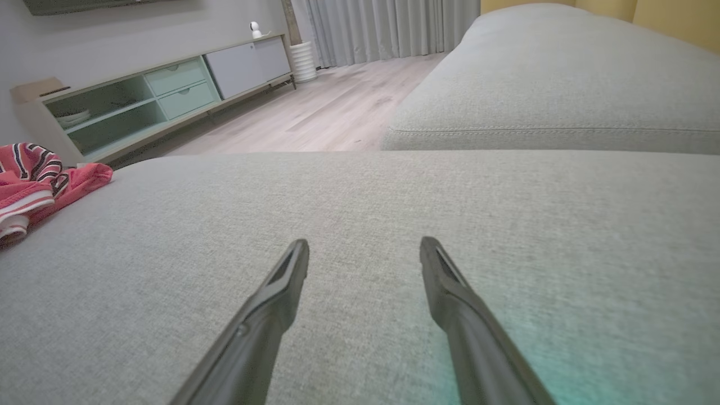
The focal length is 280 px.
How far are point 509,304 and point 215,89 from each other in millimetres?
2475

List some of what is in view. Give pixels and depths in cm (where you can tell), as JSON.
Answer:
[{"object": "garment", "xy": [39, 186]}, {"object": "low cabinet", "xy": [157, 95], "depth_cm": 170.5}]

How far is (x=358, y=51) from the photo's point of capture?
340.0 cm

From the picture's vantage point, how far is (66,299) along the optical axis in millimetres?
163

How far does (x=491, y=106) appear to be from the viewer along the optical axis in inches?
15.33

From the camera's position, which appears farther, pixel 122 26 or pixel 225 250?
pixel 122 26

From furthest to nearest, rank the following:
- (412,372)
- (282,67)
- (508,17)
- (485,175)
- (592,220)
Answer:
1. (282,67)
2. (508,17)
3. (485,175)
4. (592,220)
5. (412,372)

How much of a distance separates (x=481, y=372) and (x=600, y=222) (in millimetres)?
118

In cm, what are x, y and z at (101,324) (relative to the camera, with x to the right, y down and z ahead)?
(-13.5, 5.2, 13.9)

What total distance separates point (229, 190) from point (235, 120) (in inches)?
90.59

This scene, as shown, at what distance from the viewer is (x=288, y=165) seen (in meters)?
0.28

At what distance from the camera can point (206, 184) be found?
276mm

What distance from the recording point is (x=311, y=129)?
1.64 m

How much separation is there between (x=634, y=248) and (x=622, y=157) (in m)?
0.11

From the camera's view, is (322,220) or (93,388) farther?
(322,220)

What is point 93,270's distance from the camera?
0.18m

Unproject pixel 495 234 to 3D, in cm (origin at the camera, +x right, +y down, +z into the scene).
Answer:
(6.7, 0.4, 13.6)

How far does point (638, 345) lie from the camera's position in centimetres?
8.5
